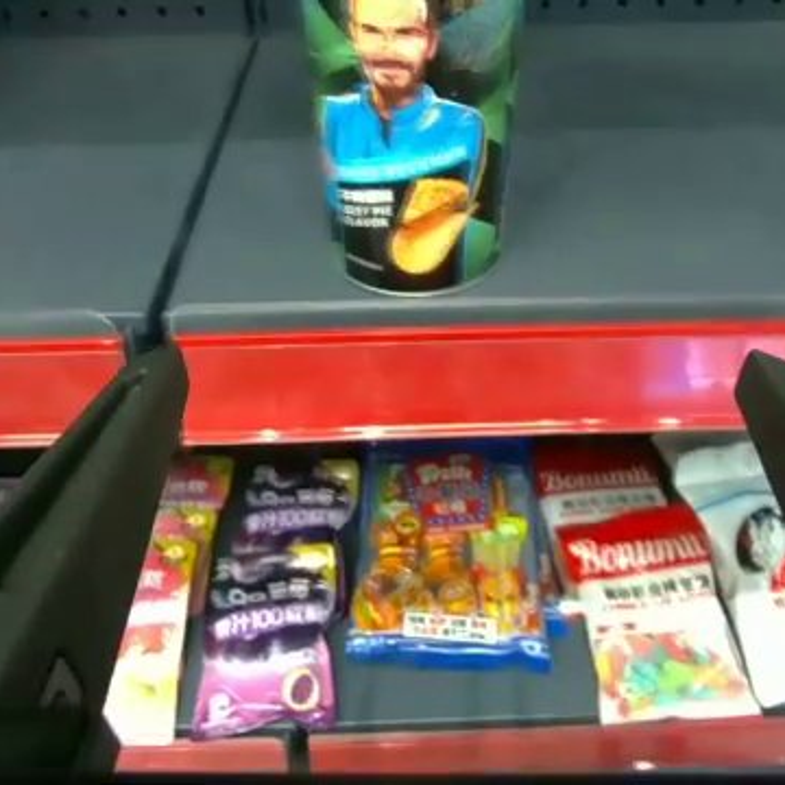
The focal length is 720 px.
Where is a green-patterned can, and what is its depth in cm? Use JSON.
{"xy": [411, 57], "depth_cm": 18.9}
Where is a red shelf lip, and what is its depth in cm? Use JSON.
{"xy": [755, 742], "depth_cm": 54.8}
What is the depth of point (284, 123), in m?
0.336
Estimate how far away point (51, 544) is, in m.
0.082
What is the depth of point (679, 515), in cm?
61.5
